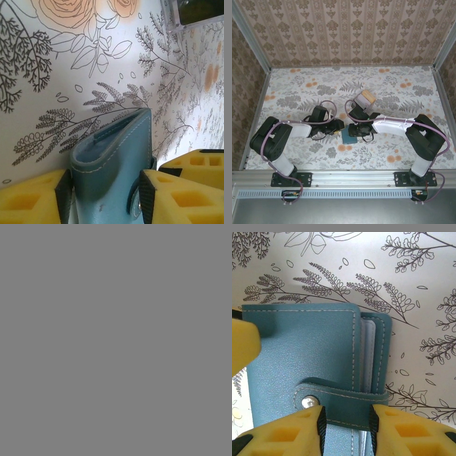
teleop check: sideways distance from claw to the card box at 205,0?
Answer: 6.8 centimetres to the right
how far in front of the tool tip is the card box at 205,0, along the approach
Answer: 8.5 centimetres
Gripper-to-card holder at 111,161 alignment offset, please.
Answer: 0.2 centimetres to the right; 0.9 centimetres up
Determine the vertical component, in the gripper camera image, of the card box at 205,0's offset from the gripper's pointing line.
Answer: 7.6 centimetres up
